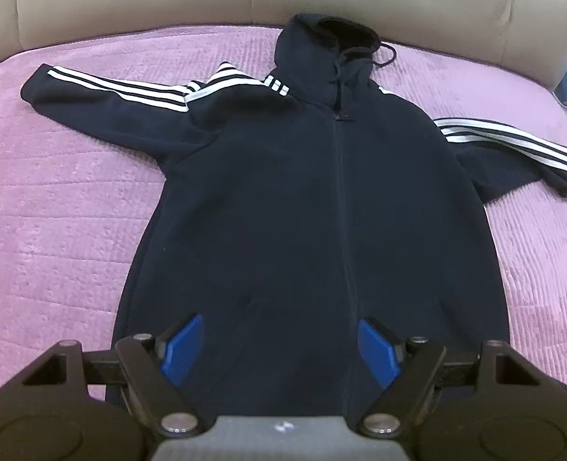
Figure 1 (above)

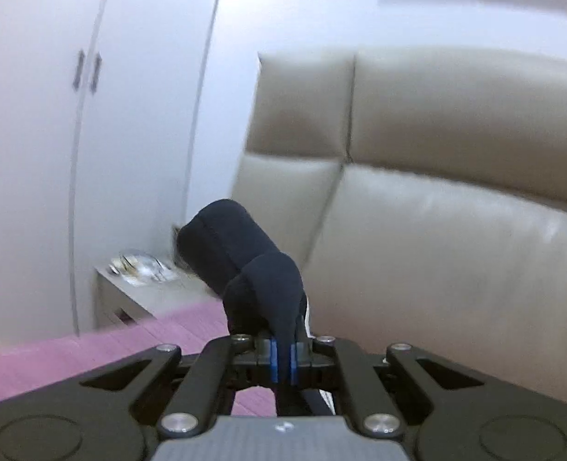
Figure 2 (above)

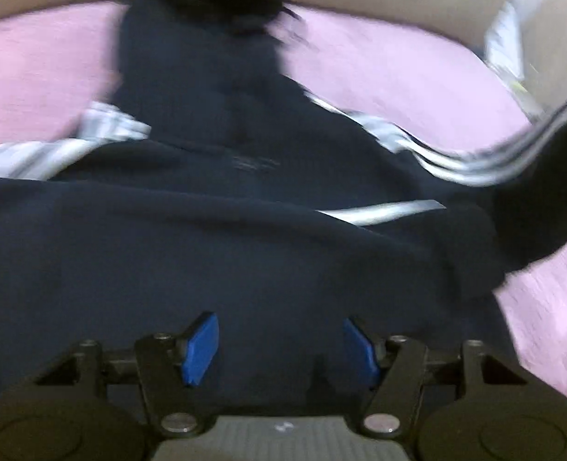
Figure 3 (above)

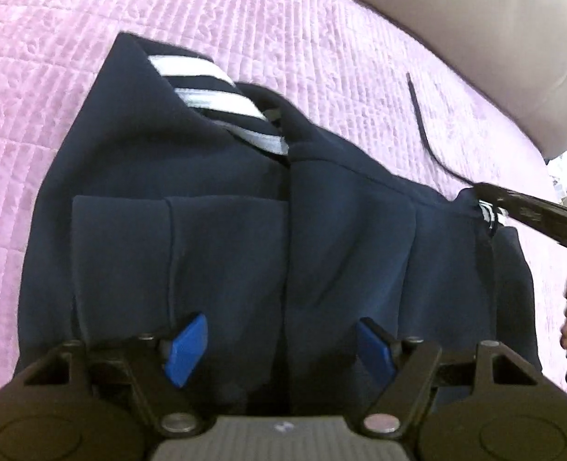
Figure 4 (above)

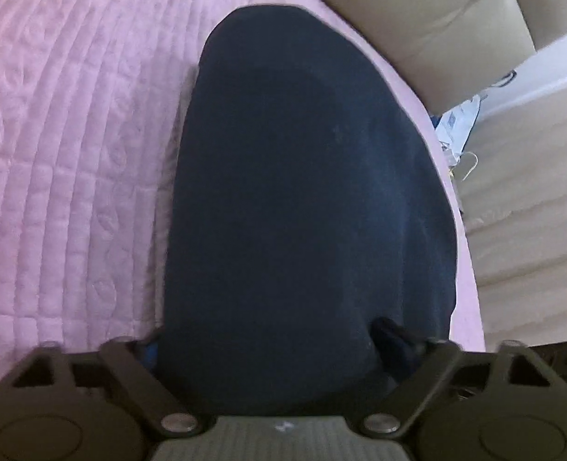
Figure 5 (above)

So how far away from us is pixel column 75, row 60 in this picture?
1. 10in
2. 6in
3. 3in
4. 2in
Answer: 2.
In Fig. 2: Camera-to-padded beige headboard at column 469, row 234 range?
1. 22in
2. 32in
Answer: 1.
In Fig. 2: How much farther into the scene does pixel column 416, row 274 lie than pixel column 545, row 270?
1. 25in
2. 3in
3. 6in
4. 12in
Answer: 3.
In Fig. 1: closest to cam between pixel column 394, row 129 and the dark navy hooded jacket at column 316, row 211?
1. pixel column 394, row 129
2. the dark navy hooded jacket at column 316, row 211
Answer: 2.
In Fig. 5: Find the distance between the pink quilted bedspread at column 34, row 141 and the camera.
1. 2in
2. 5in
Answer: 2.
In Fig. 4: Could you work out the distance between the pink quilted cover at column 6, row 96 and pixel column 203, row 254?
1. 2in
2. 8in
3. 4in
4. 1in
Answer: 2.
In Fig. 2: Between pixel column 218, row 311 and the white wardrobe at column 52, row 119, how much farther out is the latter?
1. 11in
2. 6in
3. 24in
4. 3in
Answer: 2.
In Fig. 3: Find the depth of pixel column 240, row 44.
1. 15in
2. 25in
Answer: 1.
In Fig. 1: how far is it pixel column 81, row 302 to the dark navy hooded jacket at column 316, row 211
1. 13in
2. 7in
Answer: 1.
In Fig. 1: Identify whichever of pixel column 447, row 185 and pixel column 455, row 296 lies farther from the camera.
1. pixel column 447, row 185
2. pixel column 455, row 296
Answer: 1.
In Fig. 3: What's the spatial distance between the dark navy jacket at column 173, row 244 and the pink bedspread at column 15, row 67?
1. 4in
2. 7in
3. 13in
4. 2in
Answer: 3.
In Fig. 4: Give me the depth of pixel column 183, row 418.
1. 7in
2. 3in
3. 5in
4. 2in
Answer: 4.
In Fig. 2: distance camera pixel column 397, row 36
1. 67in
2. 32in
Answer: 2.
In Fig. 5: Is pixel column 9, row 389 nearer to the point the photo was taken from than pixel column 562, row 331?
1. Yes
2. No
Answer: 1.
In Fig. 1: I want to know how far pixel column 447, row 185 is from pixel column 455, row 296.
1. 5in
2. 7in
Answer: 2.
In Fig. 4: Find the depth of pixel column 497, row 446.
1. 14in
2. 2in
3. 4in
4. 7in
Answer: 2.
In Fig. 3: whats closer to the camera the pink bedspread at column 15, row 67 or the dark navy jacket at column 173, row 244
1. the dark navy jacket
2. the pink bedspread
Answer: 1.
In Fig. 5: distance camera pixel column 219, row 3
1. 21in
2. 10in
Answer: 2.
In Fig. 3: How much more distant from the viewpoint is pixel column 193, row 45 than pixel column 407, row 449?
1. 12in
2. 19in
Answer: 1.
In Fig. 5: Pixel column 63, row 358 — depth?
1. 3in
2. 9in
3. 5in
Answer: 1.
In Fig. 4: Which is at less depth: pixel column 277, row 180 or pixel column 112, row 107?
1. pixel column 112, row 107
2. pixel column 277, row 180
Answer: 1.
